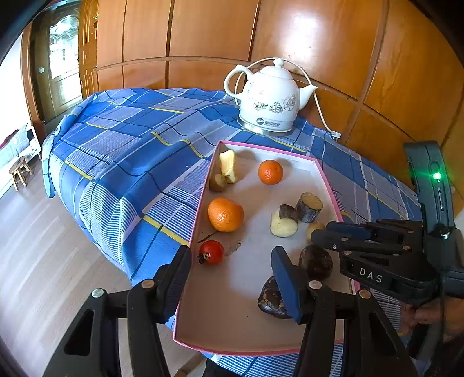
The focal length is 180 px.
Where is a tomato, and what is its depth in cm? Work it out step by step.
Position in the image: (211, 252)
Edge pixels: (198, 251), (224, 254)
Span in pixels = √((224 - 198)² + (254 - 251)²) = 26 px
True span ≈ 2.6 cm
Distance = focal length × true span / span in pixels = 180 × 2.6 / 26 = 18.0 cm
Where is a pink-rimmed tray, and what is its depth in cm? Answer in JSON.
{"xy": [326, 187], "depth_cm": 25.6}
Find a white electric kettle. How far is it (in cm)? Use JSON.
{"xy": [271, 101], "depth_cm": 34.6}
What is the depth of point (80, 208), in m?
0.228
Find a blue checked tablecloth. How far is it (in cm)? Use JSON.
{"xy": [130, 151], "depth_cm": 28.2}
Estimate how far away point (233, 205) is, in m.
0.193
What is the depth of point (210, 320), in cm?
13.9
